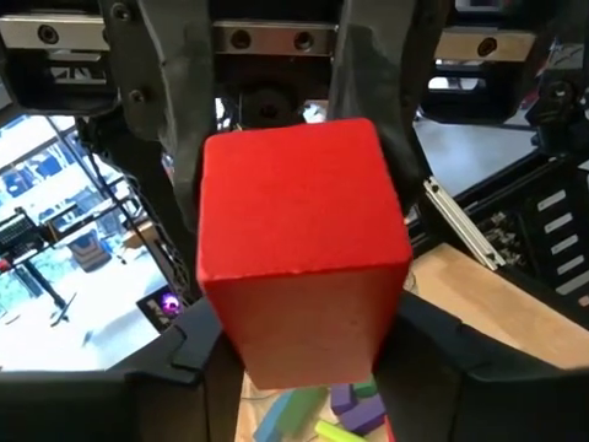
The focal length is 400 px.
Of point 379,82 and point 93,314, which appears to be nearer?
point 379,82

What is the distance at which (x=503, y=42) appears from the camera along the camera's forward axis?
13.5 cm

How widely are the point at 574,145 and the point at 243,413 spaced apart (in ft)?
2.012

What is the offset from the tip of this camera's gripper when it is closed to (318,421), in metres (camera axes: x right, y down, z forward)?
(0.024, 0.205, 0.334)

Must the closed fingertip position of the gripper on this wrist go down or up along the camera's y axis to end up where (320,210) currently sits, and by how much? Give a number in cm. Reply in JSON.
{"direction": "up", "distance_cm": 2.2}

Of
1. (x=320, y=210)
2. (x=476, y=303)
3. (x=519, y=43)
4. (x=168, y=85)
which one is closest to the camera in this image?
(x=320, y=210)

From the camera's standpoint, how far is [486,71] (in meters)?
0.145

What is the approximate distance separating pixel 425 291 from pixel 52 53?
51.8cm

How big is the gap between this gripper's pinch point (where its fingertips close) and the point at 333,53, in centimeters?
7.6

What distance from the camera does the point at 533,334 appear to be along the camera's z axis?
0.417 meters

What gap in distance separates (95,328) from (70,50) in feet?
12.874

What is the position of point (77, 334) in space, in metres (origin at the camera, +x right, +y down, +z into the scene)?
(-2.028, 1.063, 3.549)

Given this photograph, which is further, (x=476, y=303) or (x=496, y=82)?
(x=476, y=303)

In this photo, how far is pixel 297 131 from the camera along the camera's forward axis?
0.069 m

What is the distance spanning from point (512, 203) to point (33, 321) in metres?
5.020

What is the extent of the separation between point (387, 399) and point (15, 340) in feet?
17.150

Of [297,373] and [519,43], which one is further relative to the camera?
[519,43]

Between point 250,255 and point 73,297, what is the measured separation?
5.160 meters

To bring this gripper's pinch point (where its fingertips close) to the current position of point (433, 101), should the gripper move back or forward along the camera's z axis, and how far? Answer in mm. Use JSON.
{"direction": "forward", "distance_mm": 48}

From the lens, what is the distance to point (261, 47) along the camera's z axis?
0.126m

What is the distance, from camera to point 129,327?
3.154 meters

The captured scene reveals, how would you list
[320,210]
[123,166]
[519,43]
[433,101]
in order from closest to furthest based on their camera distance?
[320,210], [519,43], [433,101], [123,166]

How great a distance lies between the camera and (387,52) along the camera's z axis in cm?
10.4

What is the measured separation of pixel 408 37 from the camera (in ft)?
0.375

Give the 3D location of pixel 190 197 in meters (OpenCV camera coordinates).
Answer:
(-0.020, -0.005, 0.077)

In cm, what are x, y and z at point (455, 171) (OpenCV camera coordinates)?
(96.8, -29.9, 247.3)

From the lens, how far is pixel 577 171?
2.039 feet
